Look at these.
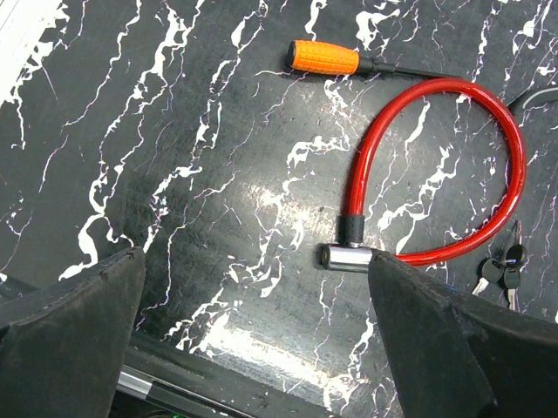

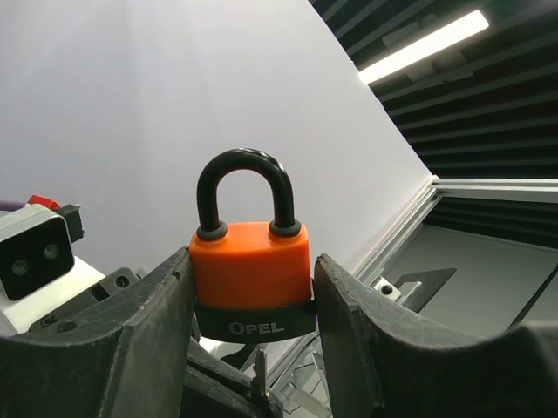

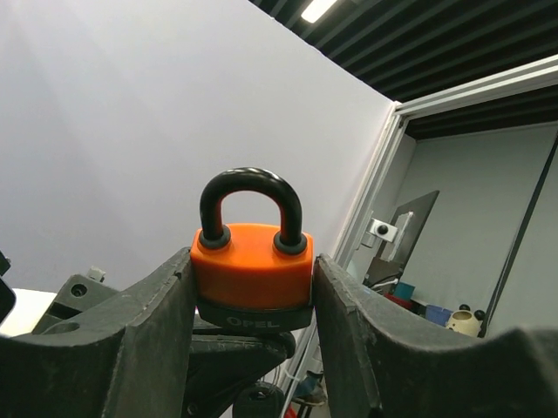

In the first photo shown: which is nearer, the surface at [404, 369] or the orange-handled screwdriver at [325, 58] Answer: surface at [404, 369]
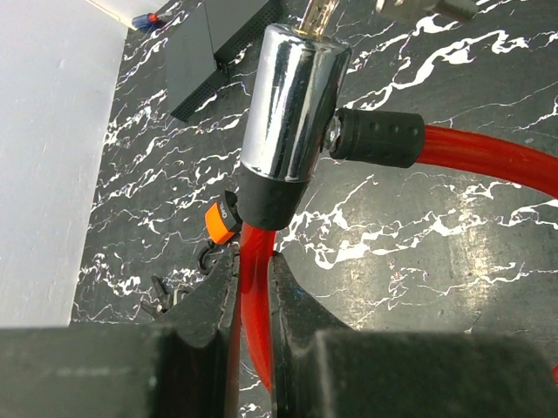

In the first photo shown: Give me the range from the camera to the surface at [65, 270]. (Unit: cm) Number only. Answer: 30.6
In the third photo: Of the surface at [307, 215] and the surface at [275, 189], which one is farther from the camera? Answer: surface at [307, 215]
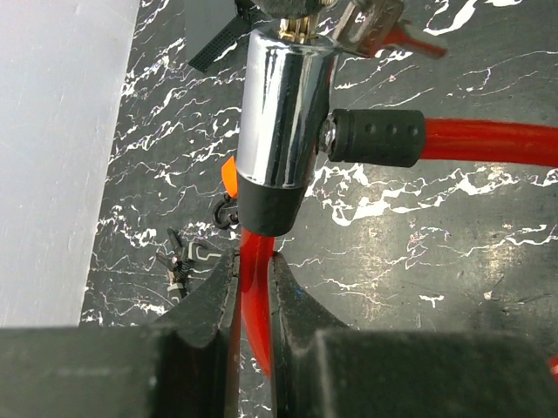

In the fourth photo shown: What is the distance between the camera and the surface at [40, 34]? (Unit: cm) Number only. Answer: 66.8
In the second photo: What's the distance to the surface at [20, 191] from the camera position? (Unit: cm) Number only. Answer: 68.8
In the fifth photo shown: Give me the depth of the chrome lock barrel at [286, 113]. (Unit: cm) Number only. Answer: 10.4
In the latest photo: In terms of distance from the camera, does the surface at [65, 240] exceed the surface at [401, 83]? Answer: yes
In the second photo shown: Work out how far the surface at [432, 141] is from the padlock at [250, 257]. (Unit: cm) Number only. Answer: 323.5
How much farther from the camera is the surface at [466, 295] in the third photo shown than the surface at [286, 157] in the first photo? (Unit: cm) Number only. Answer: 248.2
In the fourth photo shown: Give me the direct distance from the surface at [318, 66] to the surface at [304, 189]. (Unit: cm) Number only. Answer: 3.7
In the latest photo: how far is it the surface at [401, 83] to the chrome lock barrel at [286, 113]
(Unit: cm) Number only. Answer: 24.7
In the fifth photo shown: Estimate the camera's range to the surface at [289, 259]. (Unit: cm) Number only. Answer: 35.0
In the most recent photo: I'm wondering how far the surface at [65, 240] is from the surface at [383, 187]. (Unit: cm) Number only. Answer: 54.2
